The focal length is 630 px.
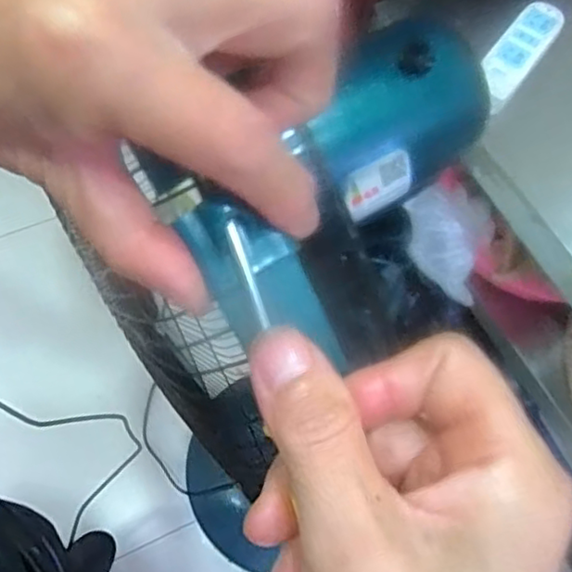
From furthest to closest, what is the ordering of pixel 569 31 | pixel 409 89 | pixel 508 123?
1. pixel 508 123
2. pixel 569 31
3. pixel 409 89

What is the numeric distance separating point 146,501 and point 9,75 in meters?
1.31

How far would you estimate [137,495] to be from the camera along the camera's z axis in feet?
4.32

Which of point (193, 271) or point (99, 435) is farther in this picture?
point (99, 435)

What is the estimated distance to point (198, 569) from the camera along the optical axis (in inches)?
50.67

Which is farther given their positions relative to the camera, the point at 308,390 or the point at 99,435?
the point at 99,435

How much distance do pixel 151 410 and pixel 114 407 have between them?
0.09m

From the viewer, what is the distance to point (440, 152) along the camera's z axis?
1.389 ft

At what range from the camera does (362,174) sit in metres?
0.39

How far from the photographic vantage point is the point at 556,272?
28.61 inches

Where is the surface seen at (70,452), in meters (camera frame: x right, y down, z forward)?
(-0.489, 0.377, 1.412)

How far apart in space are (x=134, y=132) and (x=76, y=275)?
61.42 inches

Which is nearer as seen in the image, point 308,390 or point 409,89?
point 308,390

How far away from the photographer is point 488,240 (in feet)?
3.18

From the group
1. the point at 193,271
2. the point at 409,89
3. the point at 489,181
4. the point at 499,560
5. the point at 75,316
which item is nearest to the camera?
the point at 499,560

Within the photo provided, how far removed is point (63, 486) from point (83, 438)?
11.0 cm

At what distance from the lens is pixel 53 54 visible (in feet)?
0.39

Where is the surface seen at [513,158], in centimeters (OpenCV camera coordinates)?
(38.6, -22.0, 109.3)

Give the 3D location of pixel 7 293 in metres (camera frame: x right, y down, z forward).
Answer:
(-0.719, 0.019, 1.589)

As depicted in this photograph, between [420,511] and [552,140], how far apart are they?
103.4cm

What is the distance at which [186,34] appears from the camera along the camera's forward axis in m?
0.14

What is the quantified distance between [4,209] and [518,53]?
1.38m

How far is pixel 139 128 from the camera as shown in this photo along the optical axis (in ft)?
0.44
